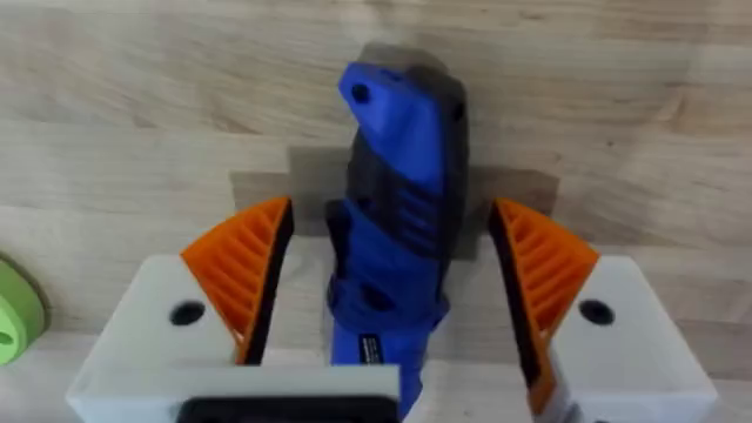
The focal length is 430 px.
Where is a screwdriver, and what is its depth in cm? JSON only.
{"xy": [397, 223], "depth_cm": 16.6}
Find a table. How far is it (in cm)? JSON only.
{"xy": [140, 71], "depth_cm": 18.4}
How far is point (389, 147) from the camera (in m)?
0.173
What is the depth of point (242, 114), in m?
0.190
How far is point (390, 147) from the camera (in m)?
0.173
